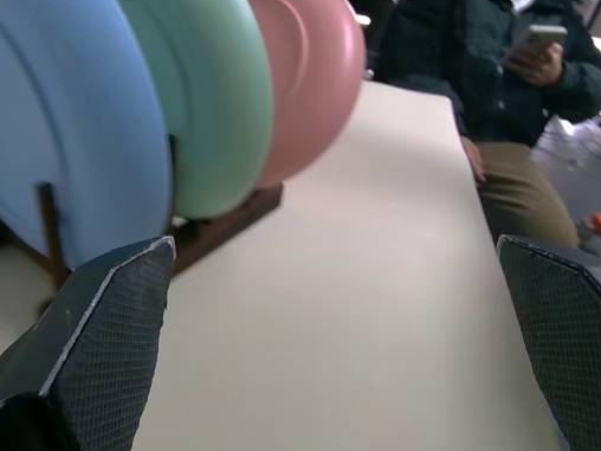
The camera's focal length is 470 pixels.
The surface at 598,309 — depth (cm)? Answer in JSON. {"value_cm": 6.9}
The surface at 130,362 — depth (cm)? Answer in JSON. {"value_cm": 7.7}
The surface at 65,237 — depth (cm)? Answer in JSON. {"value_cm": 20.6}
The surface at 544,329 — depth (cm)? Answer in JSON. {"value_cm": 8.4}
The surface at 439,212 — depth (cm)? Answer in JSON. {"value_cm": 41.8}
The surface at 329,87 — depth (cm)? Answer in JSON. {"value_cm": 27.2}
